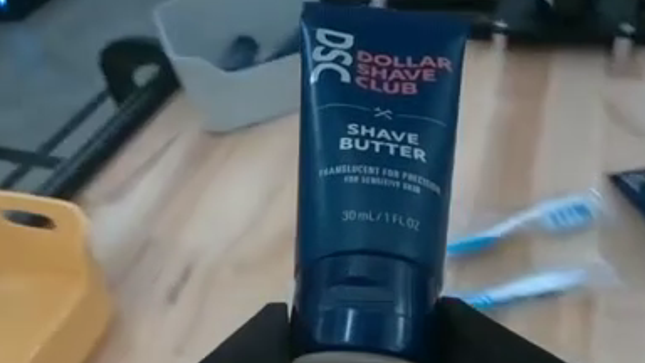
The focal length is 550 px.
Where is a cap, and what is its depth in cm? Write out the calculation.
Position in the image: (363, 328)
Opposite edges: (293, 320), (434, 325)
Apparent size = √((434 - 293)² + (325 - 320)²) = 141 px
Actual size ≈ 2.5 cm
Depth = focal length · actual size / apparent size = 550 · 2.5 / 141 = 9.8 cm
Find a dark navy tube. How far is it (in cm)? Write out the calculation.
Position in the image: (382, 56)
Opposite edges: (299, 192), (446, 206)
Apparent size = √((446 - 299)² + (206 - 192)²) = 148 px
Actual size ≈ 2.8 cm
Depth = focal length · actual size / apparent size = 550 · 2.8 / 148 = 10.4 cm
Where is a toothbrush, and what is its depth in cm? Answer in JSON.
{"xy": [568, 214], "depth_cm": 35.6}
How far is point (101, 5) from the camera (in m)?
3.138
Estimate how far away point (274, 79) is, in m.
0.470
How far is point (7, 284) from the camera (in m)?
0.388
